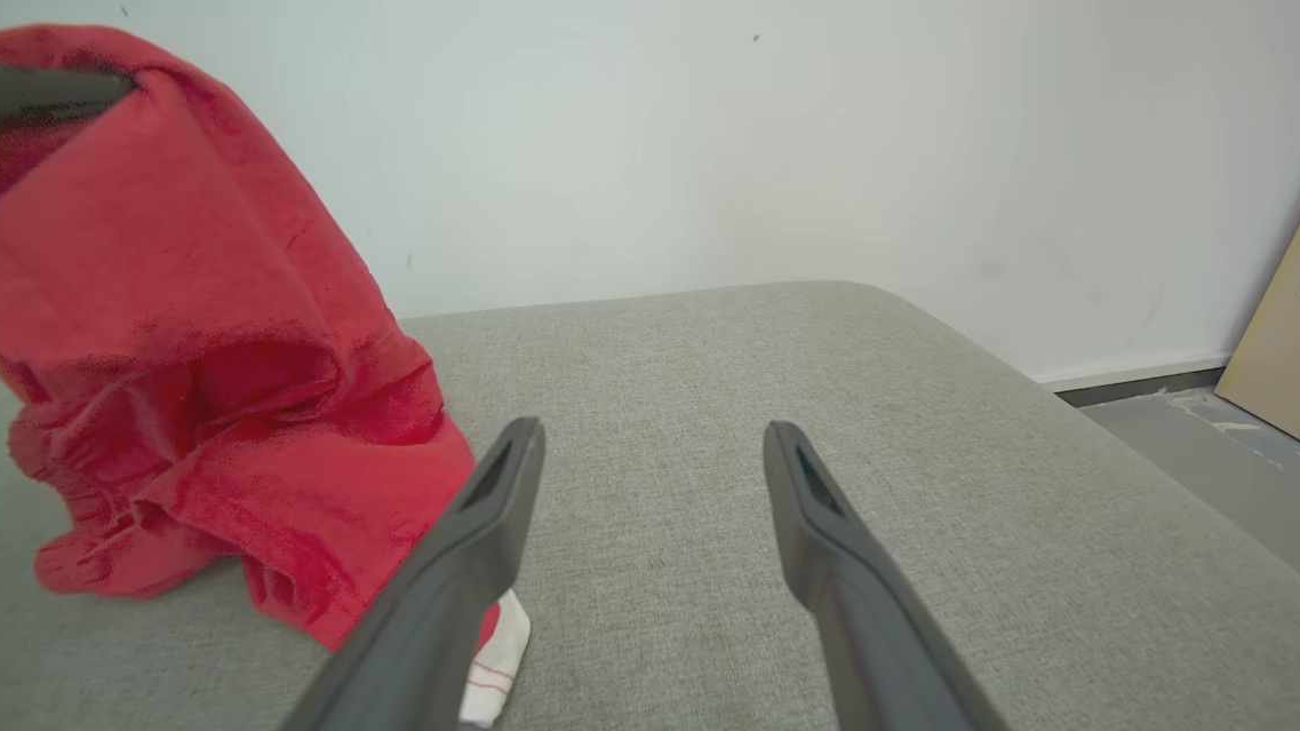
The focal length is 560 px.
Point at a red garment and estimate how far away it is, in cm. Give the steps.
Position in the image: (151, 279)
Endpoints: (66, 27), (296, 625)
Size in pixels = sqrt((296 - 66)**2 + (625 - 27)**2) = 641 px
True size ~ 19.1 cm
Depth = focal length * true size / size in pixels = 560 * 19.1 / 641 = 16.7 cm
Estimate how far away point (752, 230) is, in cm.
65.8
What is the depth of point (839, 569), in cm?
7.7
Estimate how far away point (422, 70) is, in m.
0.520
